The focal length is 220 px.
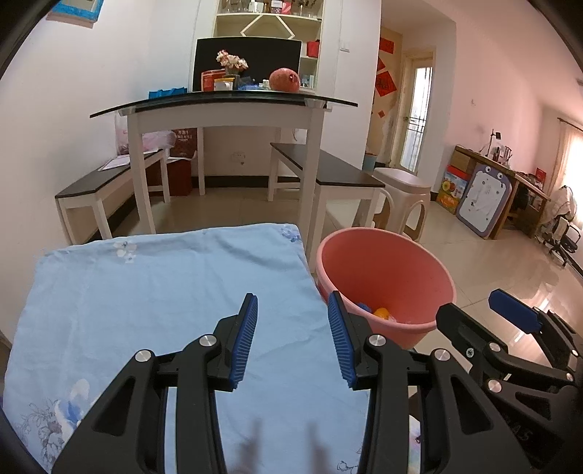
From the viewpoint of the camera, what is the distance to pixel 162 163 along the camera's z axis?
4.563ft

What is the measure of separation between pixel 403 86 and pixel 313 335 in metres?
3.612

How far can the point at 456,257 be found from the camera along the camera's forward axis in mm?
1318

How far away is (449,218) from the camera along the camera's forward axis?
1914mm

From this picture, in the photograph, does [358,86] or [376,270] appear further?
[358,86]

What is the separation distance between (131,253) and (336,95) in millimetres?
1882

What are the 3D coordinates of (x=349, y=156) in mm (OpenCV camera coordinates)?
(525, -761, 1907)

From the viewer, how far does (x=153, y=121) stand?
0.528 meters

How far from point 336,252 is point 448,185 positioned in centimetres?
249.2

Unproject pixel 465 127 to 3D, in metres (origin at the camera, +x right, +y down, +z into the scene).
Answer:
(2.048, -1.331, 1.807)

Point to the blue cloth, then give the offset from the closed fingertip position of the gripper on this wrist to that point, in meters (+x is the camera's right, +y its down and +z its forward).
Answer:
[164, 292], offset (-0.173, 0.036, 0.133)

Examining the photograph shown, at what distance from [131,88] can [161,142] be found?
0.579m

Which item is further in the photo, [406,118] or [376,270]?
[406,118]

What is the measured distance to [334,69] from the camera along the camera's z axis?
143.4 centimetres

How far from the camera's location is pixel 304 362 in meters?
0.207

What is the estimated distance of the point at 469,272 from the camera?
3.886 ft

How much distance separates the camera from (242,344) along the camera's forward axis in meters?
0.082

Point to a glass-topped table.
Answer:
[222, 98]

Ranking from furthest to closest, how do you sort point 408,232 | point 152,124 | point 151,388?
point 408,232
point 152,124
point 151,388
